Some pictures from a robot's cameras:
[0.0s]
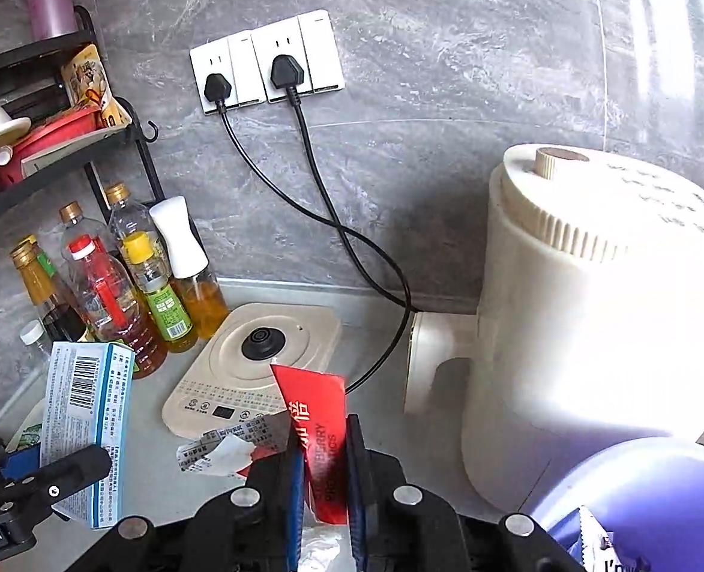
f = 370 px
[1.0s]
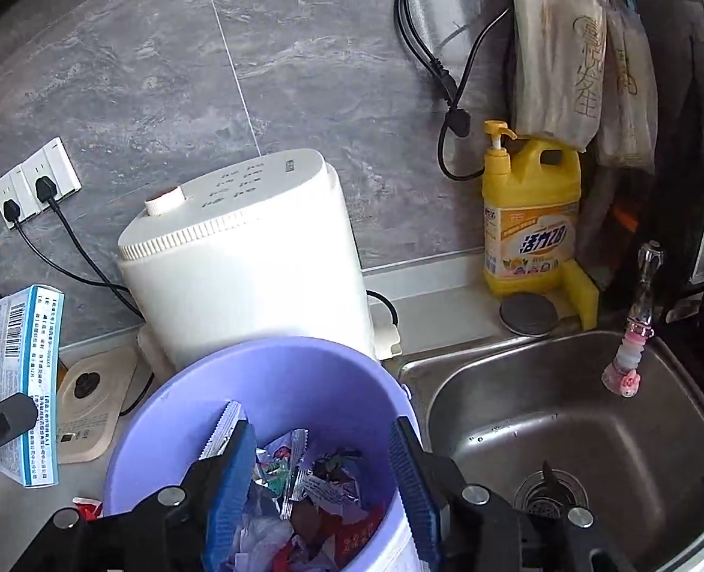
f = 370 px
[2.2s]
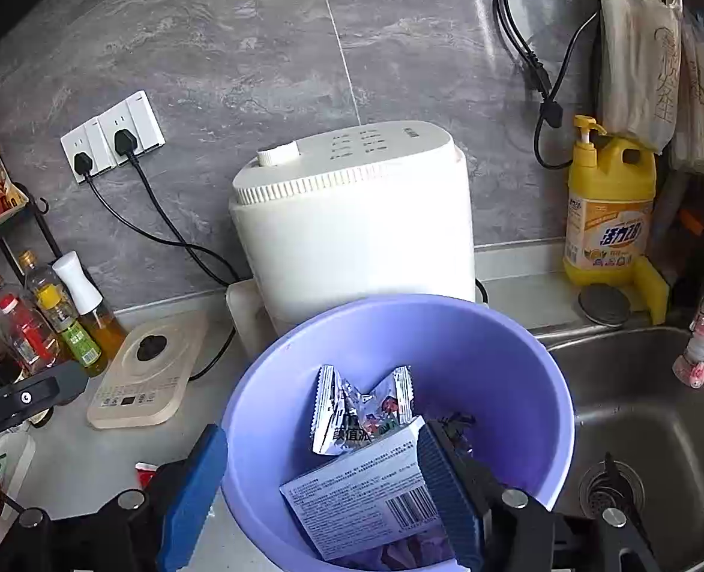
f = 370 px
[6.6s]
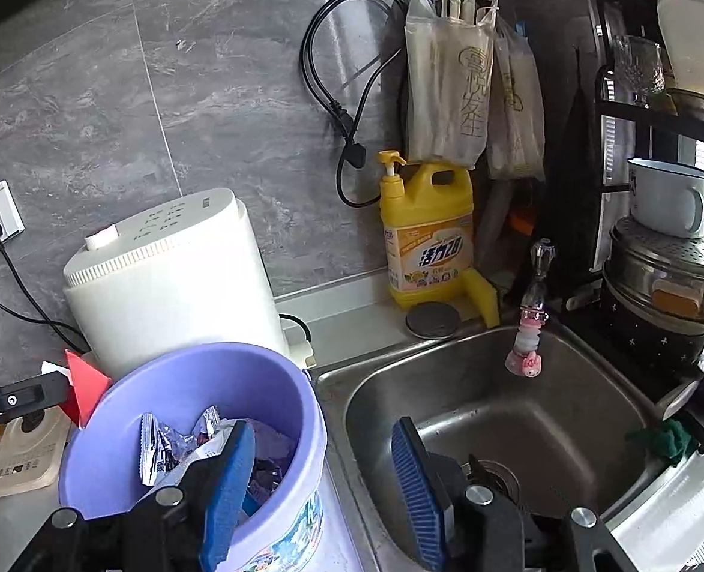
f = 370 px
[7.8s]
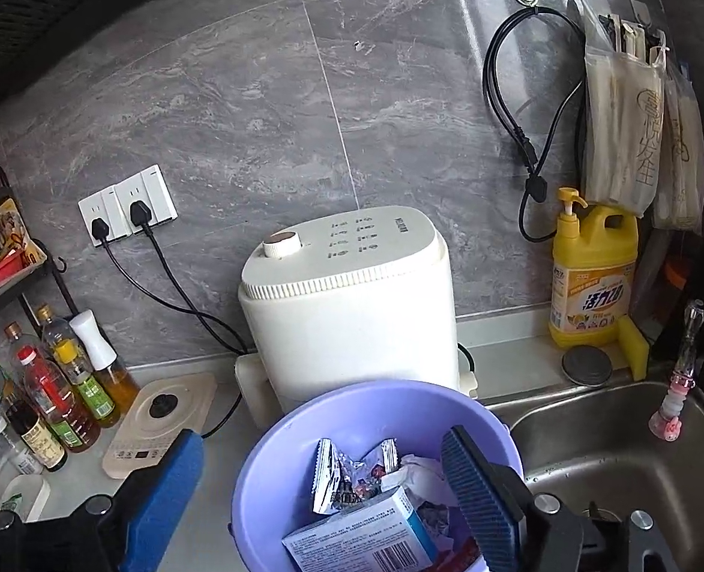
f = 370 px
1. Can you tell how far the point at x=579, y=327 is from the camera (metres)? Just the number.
0.475
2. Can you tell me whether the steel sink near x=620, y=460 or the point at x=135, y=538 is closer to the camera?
point at x=135, y=538
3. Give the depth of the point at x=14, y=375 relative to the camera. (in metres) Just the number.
0.481
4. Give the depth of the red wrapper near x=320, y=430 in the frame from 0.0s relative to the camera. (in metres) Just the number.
0.096
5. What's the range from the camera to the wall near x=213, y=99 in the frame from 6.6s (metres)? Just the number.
0.428
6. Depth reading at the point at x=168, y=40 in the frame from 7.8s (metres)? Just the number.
0.385
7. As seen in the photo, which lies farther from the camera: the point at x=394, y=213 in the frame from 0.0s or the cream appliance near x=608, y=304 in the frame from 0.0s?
point at x=394, y=213 in the frame from 0.0s
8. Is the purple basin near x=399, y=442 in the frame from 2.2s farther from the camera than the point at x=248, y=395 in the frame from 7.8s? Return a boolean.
False
